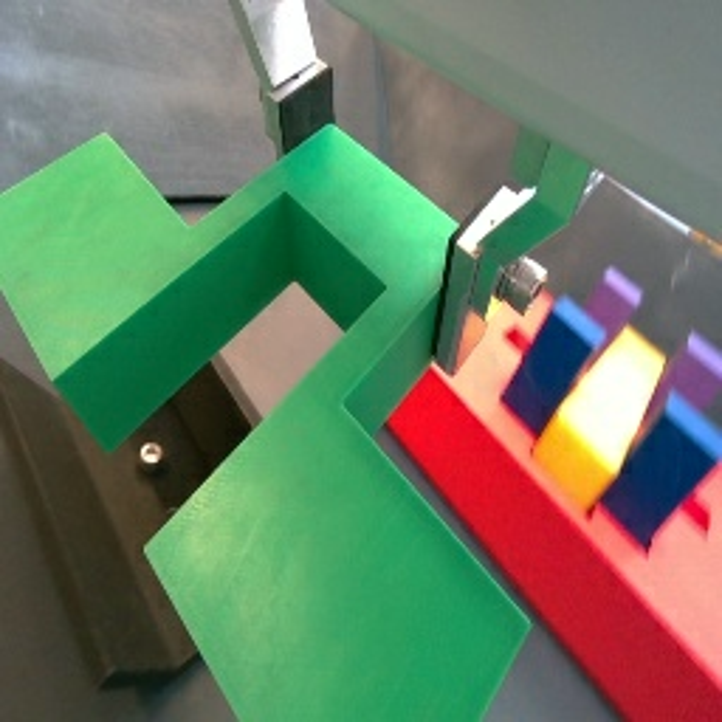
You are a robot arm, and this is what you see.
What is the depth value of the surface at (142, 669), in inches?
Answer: It's about 5.7 in away.
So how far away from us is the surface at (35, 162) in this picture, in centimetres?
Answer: The depth is 30.1 cm.
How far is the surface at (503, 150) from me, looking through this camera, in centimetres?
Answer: It's about 53.3 cm away.
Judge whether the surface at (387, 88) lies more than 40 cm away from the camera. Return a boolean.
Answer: True
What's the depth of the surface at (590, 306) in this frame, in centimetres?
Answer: Around 36.3 cm.
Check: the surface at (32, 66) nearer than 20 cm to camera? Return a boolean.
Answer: False
